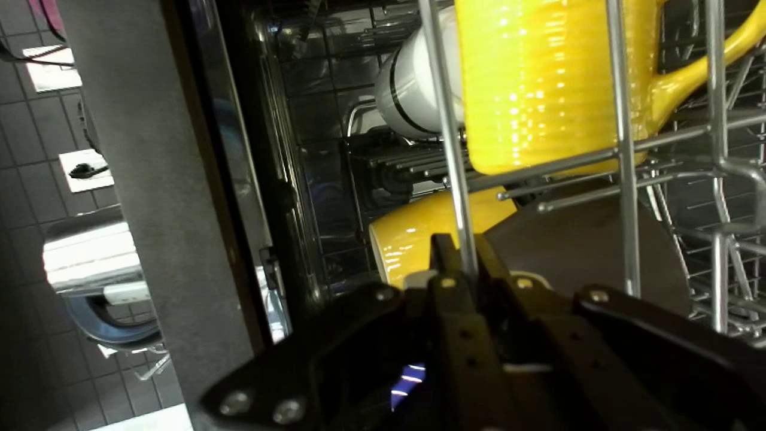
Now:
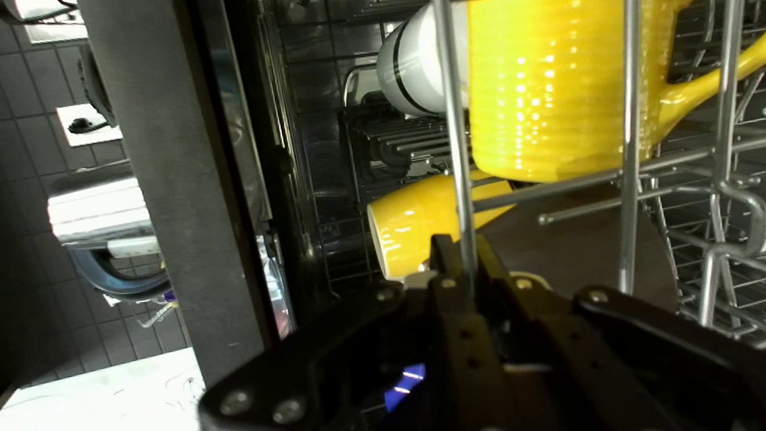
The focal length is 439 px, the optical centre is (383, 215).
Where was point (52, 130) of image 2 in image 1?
[53, 177]
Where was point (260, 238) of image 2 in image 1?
[259, 270]
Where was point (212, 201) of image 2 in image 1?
[203, 222]
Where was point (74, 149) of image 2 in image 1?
[75, 195]
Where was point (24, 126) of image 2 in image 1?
[25, 173]
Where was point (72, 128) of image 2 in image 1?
[73, 173]
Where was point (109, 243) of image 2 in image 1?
[105, 289]
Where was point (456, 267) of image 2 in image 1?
on the gripper
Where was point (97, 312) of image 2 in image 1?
[93, 366]
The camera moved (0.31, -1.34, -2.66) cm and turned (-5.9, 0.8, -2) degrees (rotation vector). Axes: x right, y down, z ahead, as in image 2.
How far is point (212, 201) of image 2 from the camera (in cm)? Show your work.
Match in image 1: (203, 222)
Lens distortion: small
Without the rotation = (203, 222) rotated by (5.9, -0.8, 2) degrees = (196, 170)
Parallax in y = 170 - 201 = -31 px
Pixels from centre = 170 - 215 = -45 px
Depth = (focal length * move down - pixels from centre * move ahead) / parallax = (439 * (-1.34) - (-45) * (-2.66)) / (-31) = (-588.26 - 119.7) / (-31) = -707.96 / (-31) = 22.8 cm
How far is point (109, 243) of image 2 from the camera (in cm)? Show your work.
Match in image 1: (105, 289)
Lens distortion: small
Without the rotation = (105, 289) rotated by (5.9, -0.8, 2) degrees = (98, 234)
Parallax in x = 98 - 109 = -11 px
Pixels from centre = 98 - 383 = -285 px
Depth = (focal length * move right - pixels from centre * move ahead) / parallax = (439 * 0.31 - (-285) * (-2.66)) / (-11) = (136.09 - 758.1) / (-11) = -622.01 / (-11) = 56.5 cm
